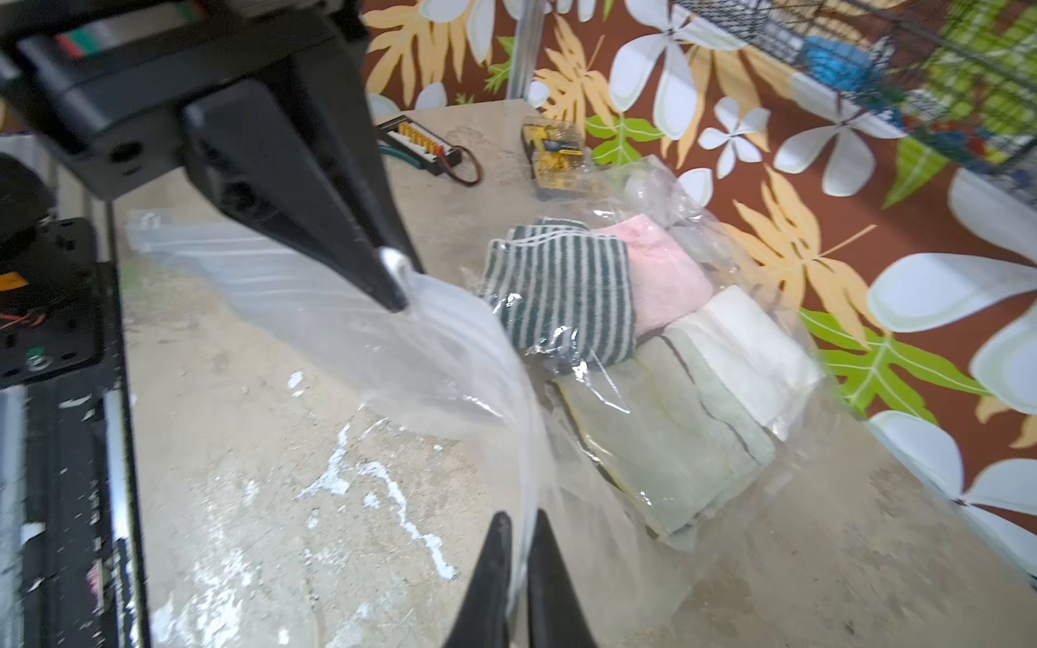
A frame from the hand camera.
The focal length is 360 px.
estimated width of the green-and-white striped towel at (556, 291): 17.5 cm.
